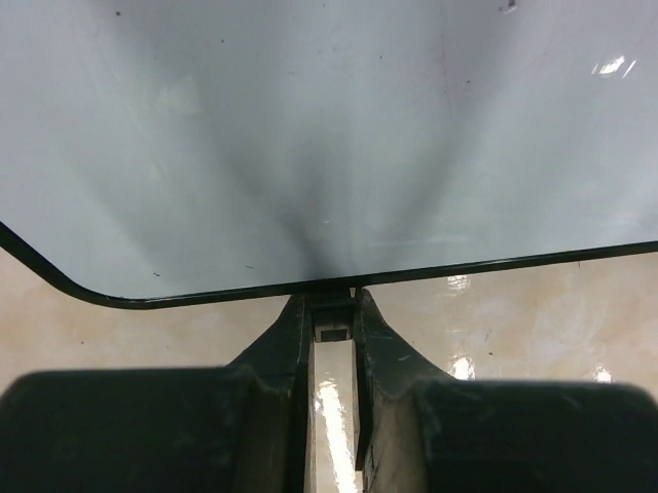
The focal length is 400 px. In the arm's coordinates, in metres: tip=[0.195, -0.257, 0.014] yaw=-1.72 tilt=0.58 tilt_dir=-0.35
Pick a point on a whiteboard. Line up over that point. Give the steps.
Whiteboard: at (197, 146)
Where the gripper would land: (336, 298)
Gap right in the picture: about -0.044 m
Gap up in the picture: about 0.056 m
Picture right, in the arm's axes = (cos(yaw), sin(yaw)) = (cos(-1.72), sin(-1.72)) = (-0.149, -0.989)
Picture up, in the arm's axes = (-sin(yaw), cos(yaw)) = (0.989, -0.149)
Move = gap right * picture right + gap up * picture up = -0.044 * (-0.149, -0.989) + 0.056 * (0.989, -0.149) = (0.062, 0.035) m
Goal = tip + move = (0.195, -0.257) + (0.062, 0.035) = (0.257, -0.222) m
Length of the move = sqrt(0.062^2 + 0.035^2) = 0.071 m
Lined up already (within 0.02 m)? 0.071 >= 0.02, so no
